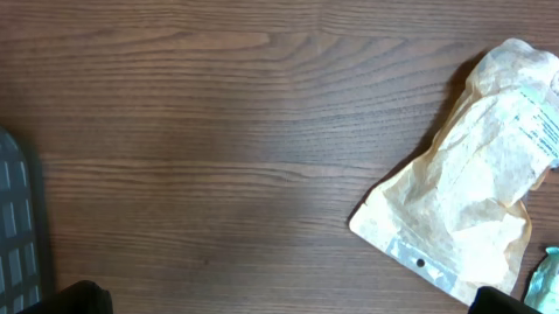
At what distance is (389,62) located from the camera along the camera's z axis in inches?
14.31

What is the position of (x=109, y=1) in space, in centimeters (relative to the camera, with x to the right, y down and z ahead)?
(-16.1, -14.6, 36.3)

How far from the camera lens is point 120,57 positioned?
362 mm

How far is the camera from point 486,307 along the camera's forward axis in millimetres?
87

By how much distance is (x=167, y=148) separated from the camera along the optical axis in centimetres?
36.2

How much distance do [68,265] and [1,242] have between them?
97 millimetres

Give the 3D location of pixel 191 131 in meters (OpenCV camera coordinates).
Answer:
(-0.083, -0.024, 0.362)

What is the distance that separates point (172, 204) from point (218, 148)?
7.0 centimetres

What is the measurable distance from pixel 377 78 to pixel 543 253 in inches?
9.38

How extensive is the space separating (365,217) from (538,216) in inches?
6.87

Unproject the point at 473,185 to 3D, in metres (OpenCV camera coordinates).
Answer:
(0.169, 0.024, 0.325)

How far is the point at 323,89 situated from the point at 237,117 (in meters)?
0.086

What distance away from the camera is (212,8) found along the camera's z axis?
36.3cm

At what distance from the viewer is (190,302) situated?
36.2 cm

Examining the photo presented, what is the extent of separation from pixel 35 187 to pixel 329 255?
28.8 cm

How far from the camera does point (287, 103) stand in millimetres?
363

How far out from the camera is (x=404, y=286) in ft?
1.190

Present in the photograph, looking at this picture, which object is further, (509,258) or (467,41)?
(467,41)

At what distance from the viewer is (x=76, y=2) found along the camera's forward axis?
1.190ft
